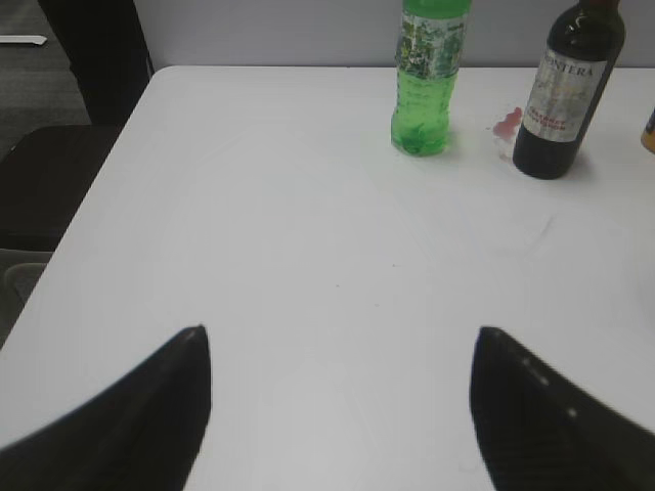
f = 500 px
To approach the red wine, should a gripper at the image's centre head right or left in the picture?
right
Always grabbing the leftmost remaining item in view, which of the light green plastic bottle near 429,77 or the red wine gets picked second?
the red wine
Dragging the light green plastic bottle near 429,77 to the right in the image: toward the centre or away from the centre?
away from the centre
